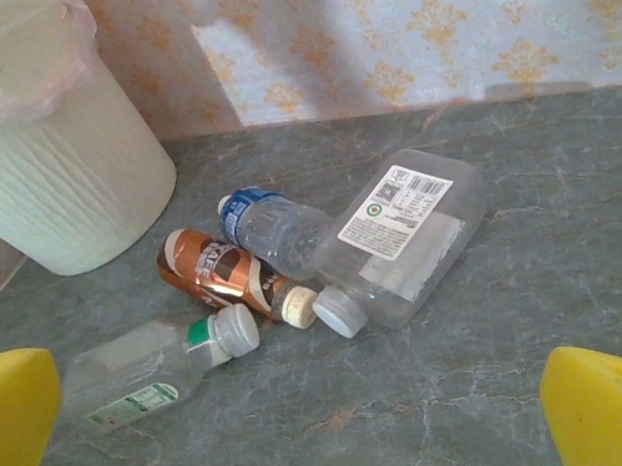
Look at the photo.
Q: Does a band rising from the image's bottom edge touch the green-labelled bottle at (x=150, y=376) before it touches the blue-labelled bottle at (x=266, y=224)? Answer in JSON.
A: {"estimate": "yes"}
Q: From the camera's view, which way, right or left, would the green-labelled bottle at (x=150, y=376) need to slide to meet the gripper? Answer in JSON.
A: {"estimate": "right"}
Q: Is a rightward sweep from the image centre the one that risks meeting the green-labelled bottle at (x=150, y=376)? Answer in JSON.
A: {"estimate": "no"}
